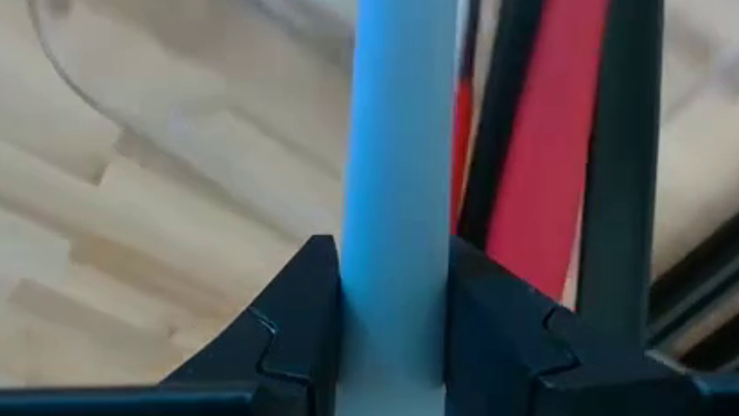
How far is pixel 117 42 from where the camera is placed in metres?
0.25

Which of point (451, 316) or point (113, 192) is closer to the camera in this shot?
point (451, 316)

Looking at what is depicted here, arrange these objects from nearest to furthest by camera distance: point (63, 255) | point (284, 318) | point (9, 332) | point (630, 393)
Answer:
point (630, 393) → point (284, 318) → point (63, 255) → point (9, 332)

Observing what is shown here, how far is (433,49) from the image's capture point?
0.08 metres

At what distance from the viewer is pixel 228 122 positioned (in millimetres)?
275

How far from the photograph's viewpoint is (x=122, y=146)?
284mm

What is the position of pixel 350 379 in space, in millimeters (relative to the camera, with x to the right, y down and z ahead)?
(-3, 24, 85)

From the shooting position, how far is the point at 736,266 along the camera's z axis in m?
0.30

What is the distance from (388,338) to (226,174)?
0.22 metres

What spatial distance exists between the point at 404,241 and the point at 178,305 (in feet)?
0.95

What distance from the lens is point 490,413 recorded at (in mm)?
77

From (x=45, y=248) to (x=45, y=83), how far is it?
0.340 ft

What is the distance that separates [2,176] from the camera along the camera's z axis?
0.29 m

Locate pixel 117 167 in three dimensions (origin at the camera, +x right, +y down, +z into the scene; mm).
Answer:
(-129, -21, 291)

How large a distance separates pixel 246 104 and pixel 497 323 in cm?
21.9

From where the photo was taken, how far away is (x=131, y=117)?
27.5 centimetres

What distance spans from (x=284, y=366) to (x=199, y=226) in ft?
0.86

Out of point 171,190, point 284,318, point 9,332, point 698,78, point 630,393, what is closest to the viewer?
point 630,393

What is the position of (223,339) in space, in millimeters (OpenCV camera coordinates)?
(-17, 15, 68)

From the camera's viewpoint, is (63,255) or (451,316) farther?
(63,255)

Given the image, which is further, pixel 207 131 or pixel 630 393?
pixel 207 131

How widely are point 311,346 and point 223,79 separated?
21.9cm

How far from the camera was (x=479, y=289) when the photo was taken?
0.08 m
